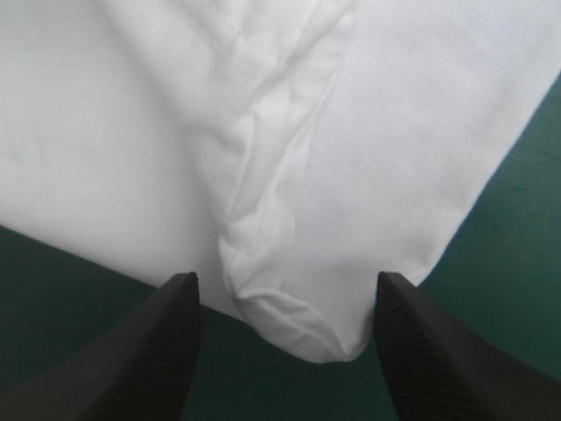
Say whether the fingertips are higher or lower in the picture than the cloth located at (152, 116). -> lower
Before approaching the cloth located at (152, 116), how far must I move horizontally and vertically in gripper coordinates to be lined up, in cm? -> 4.0 centimeters left / 4.7 centimeters up
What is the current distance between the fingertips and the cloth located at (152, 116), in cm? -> 6.9 centimeters
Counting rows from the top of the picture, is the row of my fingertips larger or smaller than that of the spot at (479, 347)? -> smaller
